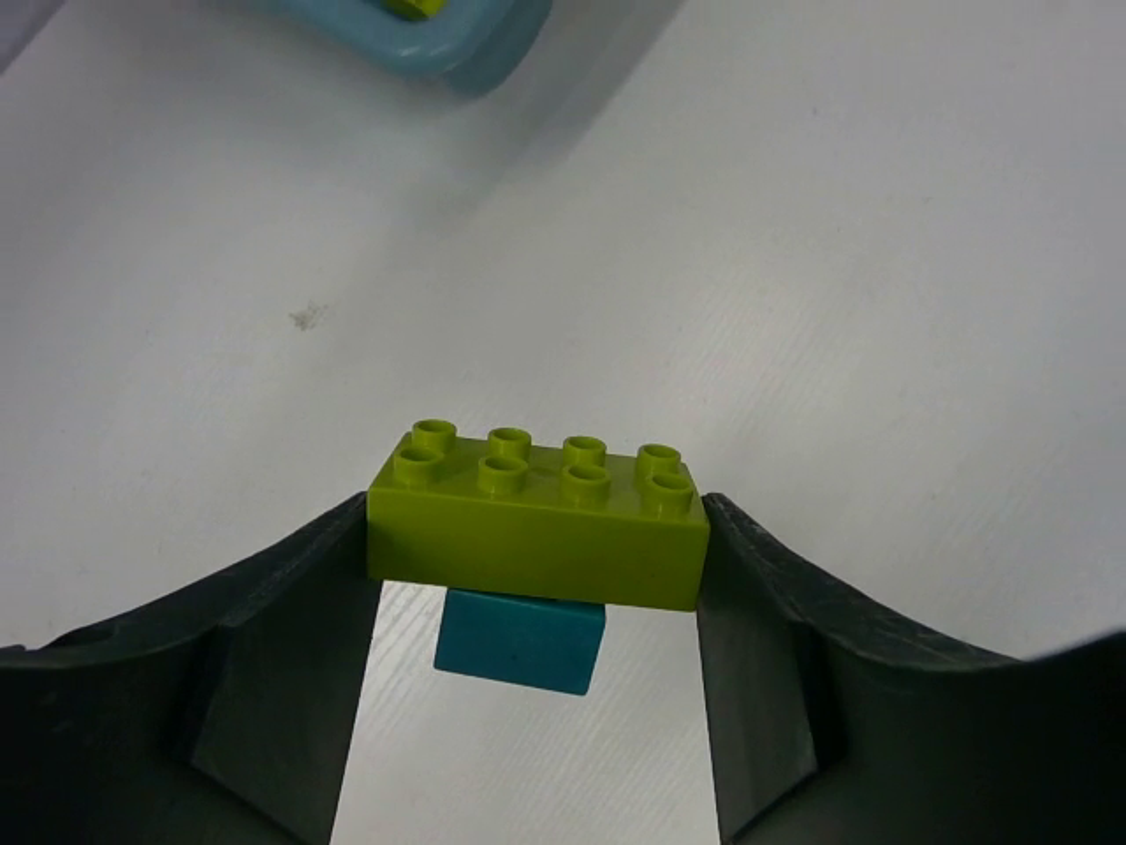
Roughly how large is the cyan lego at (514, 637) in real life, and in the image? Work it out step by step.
True size ≈ 3.1 cm
Edges: (442, 625), (596, 651)
Apparent size = √((596 − 442)² + (651 − 625)²) = 156 px
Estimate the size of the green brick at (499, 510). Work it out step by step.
True size ≈ 6.2 cm
Edges: (368, 496), (707, 533)
Apparent size = √((707 − 368)² + (533 − 496)²) = 341 px
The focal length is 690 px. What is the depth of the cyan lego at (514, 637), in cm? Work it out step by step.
Distance = focal length × true size ÷ apparent size = 690 × 3.1 ÷ 156 = 13.7 cm
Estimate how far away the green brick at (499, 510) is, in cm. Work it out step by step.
Distance = focal length × true size ÷ apparent size = 690 × 6.2 ÷ 341 = 12.5 cm
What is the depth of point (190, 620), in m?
0.08
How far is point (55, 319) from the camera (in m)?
0.36
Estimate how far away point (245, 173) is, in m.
0.37
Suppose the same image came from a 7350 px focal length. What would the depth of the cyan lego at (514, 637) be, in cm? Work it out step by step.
Distance = focal length × true size ÷ apparent size = 7350 × 3.1 ÷ 156 = 146.1 cm
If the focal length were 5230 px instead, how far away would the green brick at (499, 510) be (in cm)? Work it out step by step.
Distance = focal length × true size ÷ apparent size = 5230 × 6.2 ÷ 341 = 95.1 cm
